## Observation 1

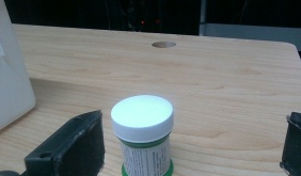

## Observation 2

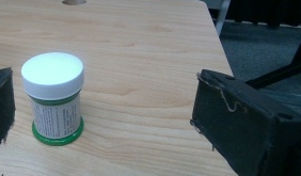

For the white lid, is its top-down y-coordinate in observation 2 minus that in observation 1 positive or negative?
negative
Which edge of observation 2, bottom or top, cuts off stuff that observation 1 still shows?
top
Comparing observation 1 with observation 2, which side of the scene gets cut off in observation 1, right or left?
right
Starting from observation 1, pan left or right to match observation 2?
right
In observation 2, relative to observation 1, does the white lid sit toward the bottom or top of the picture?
top
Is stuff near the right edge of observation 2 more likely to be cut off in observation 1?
yes
